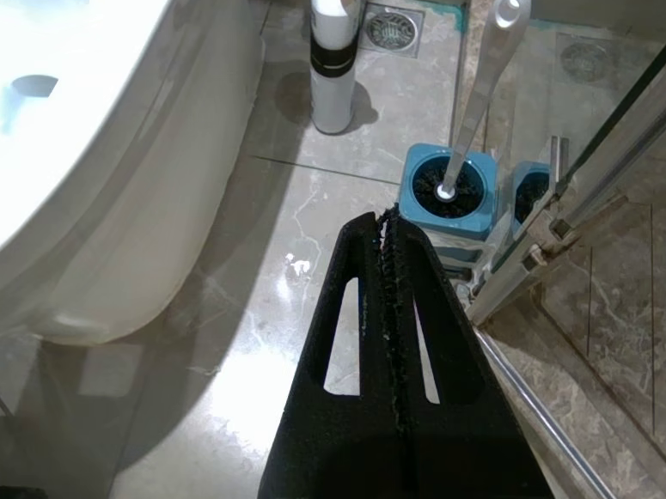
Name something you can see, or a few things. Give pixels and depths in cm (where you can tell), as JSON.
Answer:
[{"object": "toilet brush", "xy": [500, 43], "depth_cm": 37.9}, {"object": "glass shower screen", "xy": [640, 121]}]

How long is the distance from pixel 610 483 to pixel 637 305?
0.23 metres

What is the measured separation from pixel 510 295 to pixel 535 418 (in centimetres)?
17.3

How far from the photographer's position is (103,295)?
58.8 cm

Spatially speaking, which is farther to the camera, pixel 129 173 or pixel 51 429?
pixel 51 429

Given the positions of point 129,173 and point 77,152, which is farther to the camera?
point 129,173

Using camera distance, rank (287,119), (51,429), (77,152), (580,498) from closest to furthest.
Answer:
1. (77,152)
2. (580,498)
3. (51,429)
4. (287,119)

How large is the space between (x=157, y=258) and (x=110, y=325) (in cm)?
10.2

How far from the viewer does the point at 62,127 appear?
0.36 metres

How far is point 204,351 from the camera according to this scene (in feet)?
2.29

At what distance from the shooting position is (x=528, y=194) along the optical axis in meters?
0.50

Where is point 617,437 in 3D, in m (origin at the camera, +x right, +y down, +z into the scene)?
(0.321, 0.213, 0.614)

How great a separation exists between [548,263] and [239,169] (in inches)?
18.70

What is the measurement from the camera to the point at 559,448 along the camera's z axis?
1.998 feet

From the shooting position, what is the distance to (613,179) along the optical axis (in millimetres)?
347

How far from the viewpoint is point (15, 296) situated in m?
0.39

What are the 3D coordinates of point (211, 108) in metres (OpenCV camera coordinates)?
(-0.154, -0.177, 0.689)

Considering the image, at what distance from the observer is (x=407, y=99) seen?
85.3 centimetres
